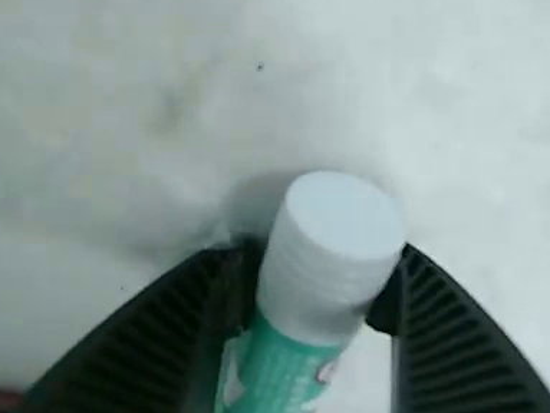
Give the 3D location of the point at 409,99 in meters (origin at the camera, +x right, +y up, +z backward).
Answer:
(0.026, 0.021, -0.124)

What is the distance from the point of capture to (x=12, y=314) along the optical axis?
157 mm

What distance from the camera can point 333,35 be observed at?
0.382 ft

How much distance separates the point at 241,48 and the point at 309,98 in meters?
0.016

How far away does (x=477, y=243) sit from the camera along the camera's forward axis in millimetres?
146

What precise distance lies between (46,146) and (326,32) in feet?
0.195

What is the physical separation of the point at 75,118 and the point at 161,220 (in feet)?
0.094

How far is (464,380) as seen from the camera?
0.308 feet

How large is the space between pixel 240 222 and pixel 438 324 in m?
0.053

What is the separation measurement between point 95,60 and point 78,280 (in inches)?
2.19

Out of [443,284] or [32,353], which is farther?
[32,353]

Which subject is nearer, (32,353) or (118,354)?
(118,354)

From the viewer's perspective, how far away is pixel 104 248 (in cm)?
14.6

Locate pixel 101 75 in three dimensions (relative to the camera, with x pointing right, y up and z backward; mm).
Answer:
(-32, 24, -121)

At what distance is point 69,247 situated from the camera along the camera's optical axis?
0.146 m

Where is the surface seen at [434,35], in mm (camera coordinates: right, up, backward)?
(29, 32, -116)

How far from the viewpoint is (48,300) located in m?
0.155

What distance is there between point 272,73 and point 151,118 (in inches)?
1.00

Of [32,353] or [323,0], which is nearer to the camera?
[323,0]

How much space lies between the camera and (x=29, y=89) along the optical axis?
0.401 ft

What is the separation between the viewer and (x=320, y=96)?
12.4 cm
